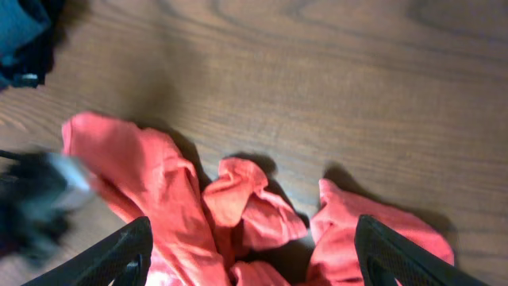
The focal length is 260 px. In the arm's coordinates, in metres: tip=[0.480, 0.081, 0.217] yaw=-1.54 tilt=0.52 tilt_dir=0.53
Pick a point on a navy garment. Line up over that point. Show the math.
Navy garment: at (28, 16)
Going straight down, the gripper lands at: (302, 175)
Gap right in the image ≈ -0.340 m
Gap up in the image ≈ 0.203 m
Image right, in the arm's axes = (cos(yaw), sin(yaw)) = (cos(-1.54), sin(-1.54)) = (0.031, -1.000)
Image up, in the arm's axes = (-sin(yaw), cos(yaw)) = (1.000, 0.031)
Move = gap right × image right + gap up × image up = -0.340 × (0.031, -1.000) + 0.203 × (1.000, 0.031) = (0.192, 0.346) m
Goal = tip + move = (0.480, 0.081) + (0.192, 0.346) = (0.672, 0.427) m
Length of the move = √(0.192² + 0.346²) = 0.396 m
Lined up already (within 0.02 m)? 0.396 ≥ 0.02, so no
